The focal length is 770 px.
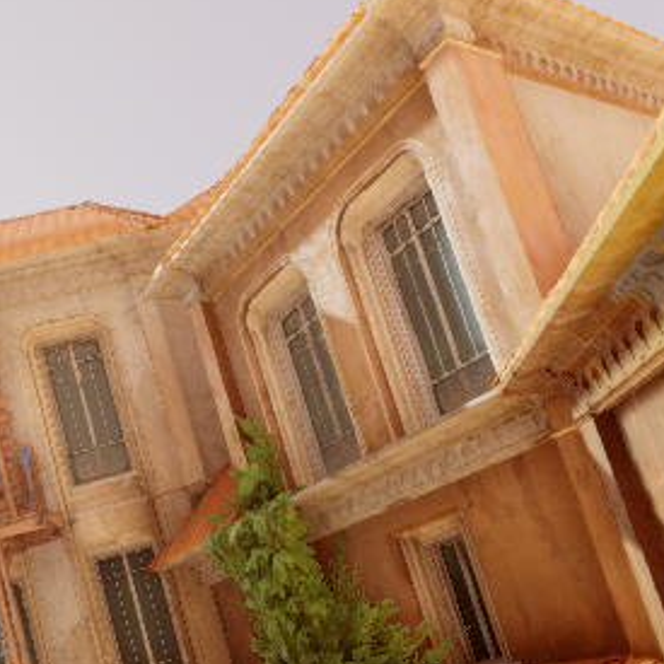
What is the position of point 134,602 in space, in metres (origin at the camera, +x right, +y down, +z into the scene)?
(-3.35, 4.54, 12.28)

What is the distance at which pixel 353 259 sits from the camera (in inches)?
372

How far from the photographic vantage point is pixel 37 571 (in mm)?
11872

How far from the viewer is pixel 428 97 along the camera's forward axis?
8.44 meters

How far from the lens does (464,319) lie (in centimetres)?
858

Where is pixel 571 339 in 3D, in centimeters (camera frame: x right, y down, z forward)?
(167, 9, 558)

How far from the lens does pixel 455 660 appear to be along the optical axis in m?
8.49

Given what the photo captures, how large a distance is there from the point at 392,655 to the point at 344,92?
6405 millimetres

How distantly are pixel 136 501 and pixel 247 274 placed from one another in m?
4.52

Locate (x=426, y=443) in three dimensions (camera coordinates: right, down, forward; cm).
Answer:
(98, 120, 808)

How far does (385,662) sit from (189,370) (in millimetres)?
6500

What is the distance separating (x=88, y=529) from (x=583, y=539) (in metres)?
8.45

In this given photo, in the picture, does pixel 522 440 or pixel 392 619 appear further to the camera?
pixel 392 619

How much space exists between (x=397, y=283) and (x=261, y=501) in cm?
331

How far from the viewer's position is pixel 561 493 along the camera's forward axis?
7233 millimetres

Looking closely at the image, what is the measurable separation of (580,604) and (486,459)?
1663mm

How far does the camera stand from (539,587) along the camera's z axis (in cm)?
737

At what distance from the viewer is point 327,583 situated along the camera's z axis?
9845mm

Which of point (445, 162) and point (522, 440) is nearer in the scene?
point (522, 440)

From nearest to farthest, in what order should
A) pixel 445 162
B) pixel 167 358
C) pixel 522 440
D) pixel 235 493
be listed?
pixel 522 440
pixel 445 162
pixel 235 493
pixel 167 358

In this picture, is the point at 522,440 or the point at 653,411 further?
the point at 522,440

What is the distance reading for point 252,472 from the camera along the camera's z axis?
10154 mm

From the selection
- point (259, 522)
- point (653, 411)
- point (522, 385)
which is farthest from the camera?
point (259, 522)
